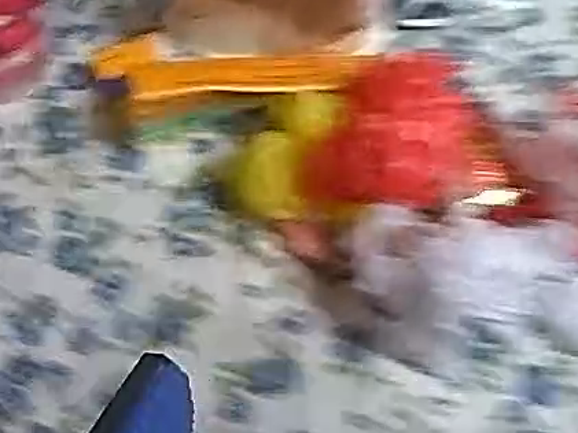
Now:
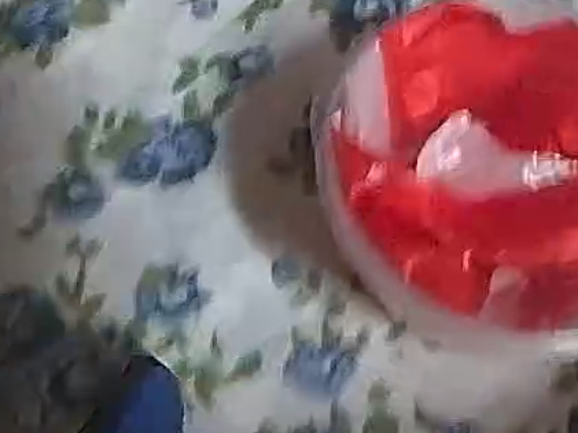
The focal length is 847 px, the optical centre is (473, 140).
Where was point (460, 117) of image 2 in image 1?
out of view
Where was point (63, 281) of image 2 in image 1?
out of view
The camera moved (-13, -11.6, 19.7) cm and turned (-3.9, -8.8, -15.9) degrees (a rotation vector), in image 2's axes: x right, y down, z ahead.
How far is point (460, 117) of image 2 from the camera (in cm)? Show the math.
In image 1: out of view, so can't triangulate
Depth ≈ 11.8 cm
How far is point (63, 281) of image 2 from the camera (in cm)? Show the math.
In image 1: out of view, so can't triangulate
Depth ≈ 12.2 cm
